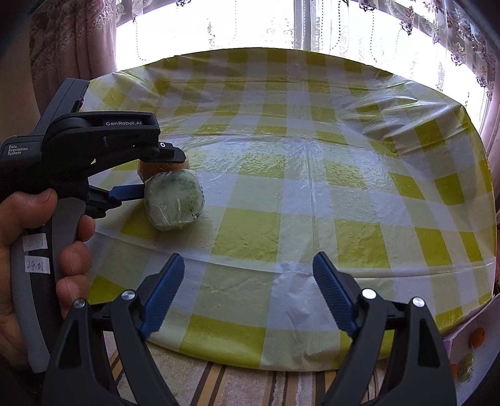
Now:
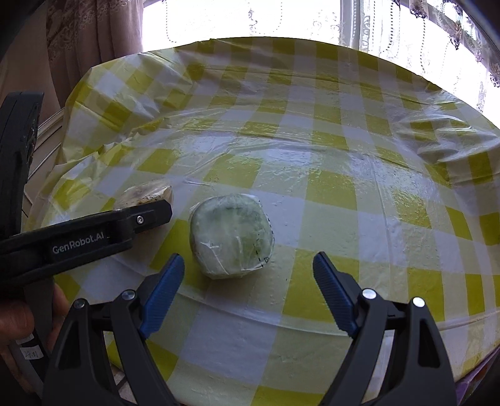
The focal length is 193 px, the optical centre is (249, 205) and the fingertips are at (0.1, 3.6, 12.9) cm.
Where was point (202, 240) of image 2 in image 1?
[153, 202]
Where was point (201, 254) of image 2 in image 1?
[152, 212]
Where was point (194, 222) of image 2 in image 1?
[148, 191]
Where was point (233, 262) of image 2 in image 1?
[174, 216]
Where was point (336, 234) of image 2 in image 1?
[261, 196]
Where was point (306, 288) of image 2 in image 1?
[232, 234]
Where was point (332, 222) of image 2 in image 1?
[259, 188]
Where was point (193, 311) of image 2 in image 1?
[146, 256]
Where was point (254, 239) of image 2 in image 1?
[189, 200]
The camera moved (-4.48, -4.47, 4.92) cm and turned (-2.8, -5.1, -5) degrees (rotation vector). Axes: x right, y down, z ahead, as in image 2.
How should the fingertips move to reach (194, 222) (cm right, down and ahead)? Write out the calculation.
In image 1: (148, 191)
Lens distortion: too large to triangulate
Depth ≈ 12.9 cm
Right of the camera = (x − centre x) × depth / focal length = (194 − 249) × 12.9 / 193 = -3.7 cm
Down from the camera = (y − centre y) × depth / focal length = (222 − 205) × 12.9 / 193 = 1.1 cm
From the fingertips = (right, down, depth) − fingertips = (-3.7, 1.1, 12.9) − (0.1, 3.6, 12.9) = (-3.8, -2.5, 0.0) cm
Would closing now pinch that exact spot? no
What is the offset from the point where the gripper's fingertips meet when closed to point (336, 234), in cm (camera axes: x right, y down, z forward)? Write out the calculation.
In image 1: (261, 196)
Lens distortion: too large to triangulate
Depth ≈ 15.9 cm
Right of the camera ≈ 7.8 cm
Down from the camera ≈ 2.6 cm
From the fingertips = (right, down, depth) − fingertips = (7.8, 2.6, 15.9) − (0.1, 3.6, 12.9) = (7.7, -1.0, 3.0) cm
Would closing now pinch that exact spot? no
